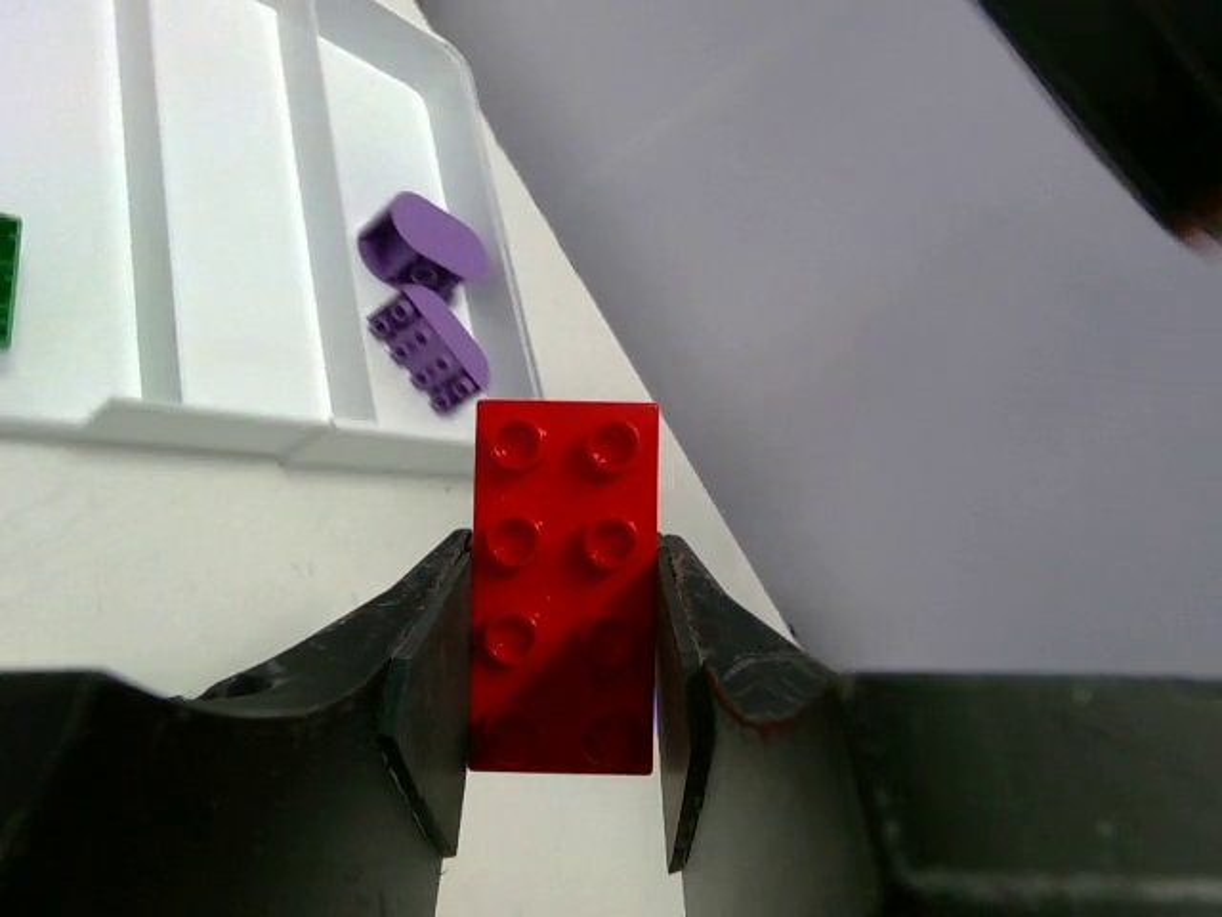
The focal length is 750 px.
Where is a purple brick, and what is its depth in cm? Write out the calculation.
Location: (413, 243)
Edges: (373, 218), (465, 280)
Size in pixels = sqrt((465 - 373)**2 + (280 - 218)**2) = 111 px
Actual size ~ 5.5 cm
Depth = focal length * actual size / size in pixels = 750 * 5.5 / 111 = 37.2 cm
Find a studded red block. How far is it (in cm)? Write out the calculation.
Location: (566, 469)
Edges: (560, 770), (569, 402)
Size in pixels = sqrt((569 - 560)**2 + (770 - 402)**2) = 368 px
Actual size ~ 6.1 cm
Depth = focal length * actual size / size in pixels = 750 * 6.1 / 368 = 12.4 cm
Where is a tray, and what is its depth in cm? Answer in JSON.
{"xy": [201, 151], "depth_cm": 33.5}
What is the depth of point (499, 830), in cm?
33.7
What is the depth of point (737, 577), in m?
0.599
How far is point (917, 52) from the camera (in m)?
0.474
